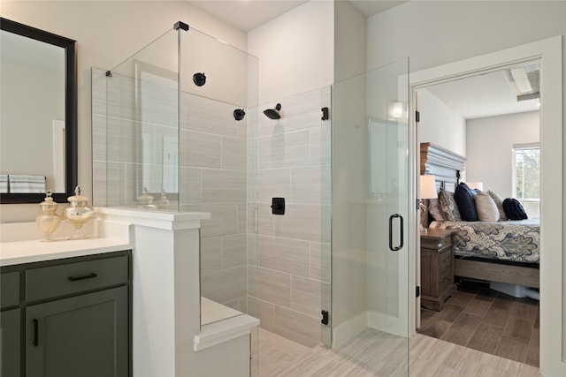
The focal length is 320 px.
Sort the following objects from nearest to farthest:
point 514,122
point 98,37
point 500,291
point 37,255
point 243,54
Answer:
point 37,255, point 243,54, point 98,37, point 500,291, point 514,122

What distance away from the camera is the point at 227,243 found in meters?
1.69

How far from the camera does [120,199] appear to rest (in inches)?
77.8

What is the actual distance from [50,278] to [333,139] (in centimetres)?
185

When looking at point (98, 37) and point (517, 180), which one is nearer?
point (98, 37)

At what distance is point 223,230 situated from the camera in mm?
1686

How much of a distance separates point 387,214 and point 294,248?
33.6 inches

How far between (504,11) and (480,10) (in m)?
0.15

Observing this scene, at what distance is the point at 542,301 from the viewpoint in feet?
6.67

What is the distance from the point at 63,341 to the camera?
1456 millimetres

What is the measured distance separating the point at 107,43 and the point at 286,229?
1855mm

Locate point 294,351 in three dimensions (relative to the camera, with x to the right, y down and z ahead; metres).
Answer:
(0.09, 1.22, 2.41)

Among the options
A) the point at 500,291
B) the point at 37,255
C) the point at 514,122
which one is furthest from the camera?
the point at 514,122

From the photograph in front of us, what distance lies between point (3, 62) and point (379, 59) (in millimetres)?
2647

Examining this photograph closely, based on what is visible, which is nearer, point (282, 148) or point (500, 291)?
point (282, 148)

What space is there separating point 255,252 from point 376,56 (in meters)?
2.06

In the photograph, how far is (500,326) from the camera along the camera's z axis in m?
2.86

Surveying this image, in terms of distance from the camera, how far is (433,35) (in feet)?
8.25

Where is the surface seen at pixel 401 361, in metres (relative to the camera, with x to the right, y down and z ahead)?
(0.72, 1.06, 1.97)

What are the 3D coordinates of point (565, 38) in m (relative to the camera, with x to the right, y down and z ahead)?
(1.73, -0.92, 1.98)

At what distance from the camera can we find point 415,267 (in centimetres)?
277

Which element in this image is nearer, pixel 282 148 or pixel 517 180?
pixel 282 148

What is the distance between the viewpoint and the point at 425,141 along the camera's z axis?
436cm
